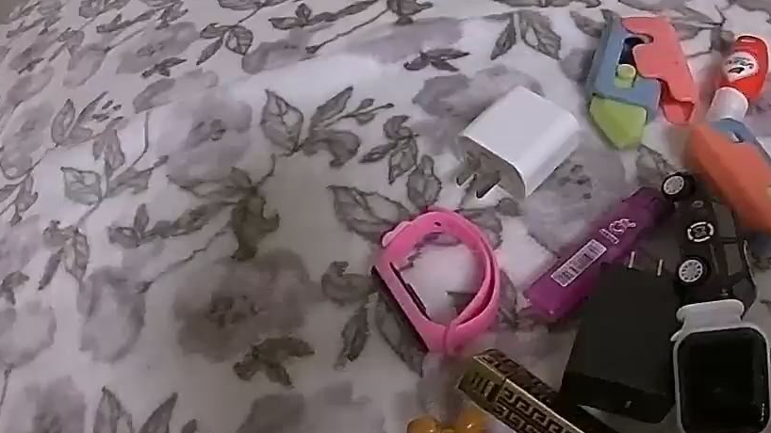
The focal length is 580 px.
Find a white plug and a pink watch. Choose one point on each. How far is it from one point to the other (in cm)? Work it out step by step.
White plug: pixel (519, 144), depth ≈ 25.3 cm
Pink watch: pixel (441, 281), depth ≈ 25.6 cm
Difference in the image plane ≈ 7.1 cm
Depth difference = 25.6 - 25.3 = 0.3 cm
Total distance = √(difference in the image plane² + depth difference²) = √(7.1² + 0.3²) = 7.1 cm
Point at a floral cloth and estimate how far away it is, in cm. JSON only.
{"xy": [147, 181], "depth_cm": 31.3}
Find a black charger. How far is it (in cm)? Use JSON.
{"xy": [623, 356], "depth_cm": 20.1}
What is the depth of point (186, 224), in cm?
29.3
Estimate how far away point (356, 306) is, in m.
0.256
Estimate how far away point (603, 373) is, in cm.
19.9
